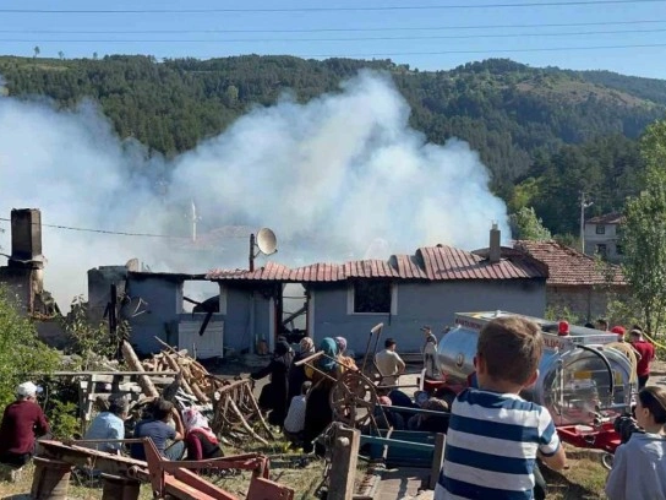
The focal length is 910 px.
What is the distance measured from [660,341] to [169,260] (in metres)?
27.1

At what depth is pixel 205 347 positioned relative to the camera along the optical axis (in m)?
23.3

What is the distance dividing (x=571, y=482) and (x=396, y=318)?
44.6 feet

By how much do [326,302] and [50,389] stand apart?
38.9ft

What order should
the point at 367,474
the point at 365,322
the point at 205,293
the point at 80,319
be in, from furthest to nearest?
the point at 205,293, the point at 365,322, the point at 80,319, the point at 367,474

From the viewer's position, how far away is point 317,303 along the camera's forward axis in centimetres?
2354

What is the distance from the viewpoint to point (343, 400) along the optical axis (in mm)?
10142

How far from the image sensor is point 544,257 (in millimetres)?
33815

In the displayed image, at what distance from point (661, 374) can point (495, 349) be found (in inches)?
731

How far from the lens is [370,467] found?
9402 millimetres

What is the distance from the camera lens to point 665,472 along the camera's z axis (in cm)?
463

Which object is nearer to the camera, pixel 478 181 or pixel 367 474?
pixel 367 474

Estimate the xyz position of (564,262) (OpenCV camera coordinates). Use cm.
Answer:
(858, 48, 3370)

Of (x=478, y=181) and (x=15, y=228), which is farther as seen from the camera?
(x=478, y=181)

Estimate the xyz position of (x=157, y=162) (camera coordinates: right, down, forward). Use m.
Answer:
(-14.05, -7.00, 72.58)

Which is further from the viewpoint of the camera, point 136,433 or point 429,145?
point 429,145

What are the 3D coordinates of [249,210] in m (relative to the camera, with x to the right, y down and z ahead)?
(-6.25, -2.96, 67.64)

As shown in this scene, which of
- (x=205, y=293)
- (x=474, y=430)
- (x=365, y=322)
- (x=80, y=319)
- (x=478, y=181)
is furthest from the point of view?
(x=478, y=181)

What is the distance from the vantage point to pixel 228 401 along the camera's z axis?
1260 centimetres

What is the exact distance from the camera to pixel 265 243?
2545 cm

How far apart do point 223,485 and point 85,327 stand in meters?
7.44

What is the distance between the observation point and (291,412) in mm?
11004

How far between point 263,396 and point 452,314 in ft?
38.9
